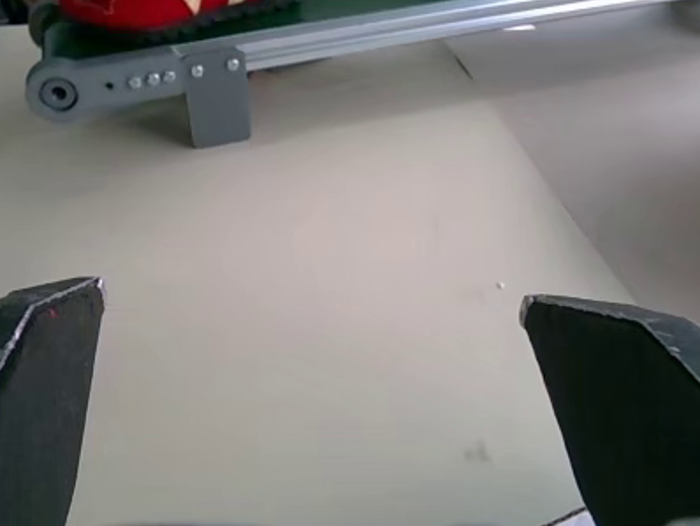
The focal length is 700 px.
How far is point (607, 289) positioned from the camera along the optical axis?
1.091 ft

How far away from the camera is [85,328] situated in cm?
9.2

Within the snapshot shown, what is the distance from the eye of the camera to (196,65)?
1.278ft

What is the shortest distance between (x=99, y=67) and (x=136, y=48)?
30mm

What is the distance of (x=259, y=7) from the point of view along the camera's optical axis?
1.393 ft

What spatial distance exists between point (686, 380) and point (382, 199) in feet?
1.062

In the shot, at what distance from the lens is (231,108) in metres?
0.417

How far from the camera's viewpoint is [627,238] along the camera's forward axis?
0.384 meters

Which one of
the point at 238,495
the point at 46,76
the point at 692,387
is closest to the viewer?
the point at 692,387

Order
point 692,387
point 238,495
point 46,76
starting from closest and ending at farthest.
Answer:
point 692,387, point 238,495, point 46,76

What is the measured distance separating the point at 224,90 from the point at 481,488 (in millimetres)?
267

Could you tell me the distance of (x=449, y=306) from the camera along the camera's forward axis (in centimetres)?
33.0

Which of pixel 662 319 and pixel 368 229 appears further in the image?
pixel 368 229

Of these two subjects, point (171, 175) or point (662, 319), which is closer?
point (662, 319)

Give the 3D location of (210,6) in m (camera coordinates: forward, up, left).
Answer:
(0.404, 0.152, 0.082)

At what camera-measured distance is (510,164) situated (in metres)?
0.425

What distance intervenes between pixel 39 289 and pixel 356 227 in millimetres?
289

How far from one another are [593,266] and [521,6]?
0.632ft

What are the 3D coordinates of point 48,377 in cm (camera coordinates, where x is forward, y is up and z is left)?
(7.4, -1.3, 3.4)

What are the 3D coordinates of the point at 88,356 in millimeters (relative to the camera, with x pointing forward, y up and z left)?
(95, -13, 37)

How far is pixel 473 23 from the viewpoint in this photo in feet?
1.464

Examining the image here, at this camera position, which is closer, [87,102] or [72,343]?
[72,343]

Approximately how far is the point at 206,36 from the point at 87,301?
0.346 m
